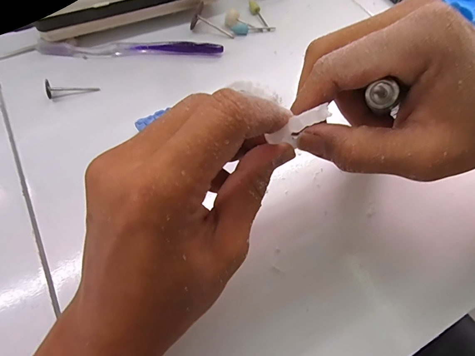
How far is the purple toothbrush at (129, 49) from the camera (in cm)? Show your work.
Edges: (37, 49), (223, 49)
Actual span parallel to the image plane ≈ 19.2 cm
Span in the image = 223 - 37 = 186 px
Focal length ≈ 310 px
Depth = focal length · actual span / span in the image = 310 · 19.2 / 186 = 32.0 cm
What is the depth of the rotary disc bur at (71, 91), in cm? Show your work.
Edges: (44, 81), (99, 90)
Actual span parallel to the image plane ≈ 5.3 cm
Span in the image = √((99 - 44)² + (90 - 81)²) = 56 px
Depth = focal length · actual span / span in the image = 310 · 5.3 / 56 = 29.3 cm
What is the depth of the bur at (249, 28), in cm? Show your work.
Edges: (230, 28), (275, 28)
Actual span parallel to the image plane ≈ 5.1 cm
Span in the image = 275 - 230 = 45 px
Depth = focal length · actual span / span in the image = 310 · 5.1 / 45 = 35.1 cm
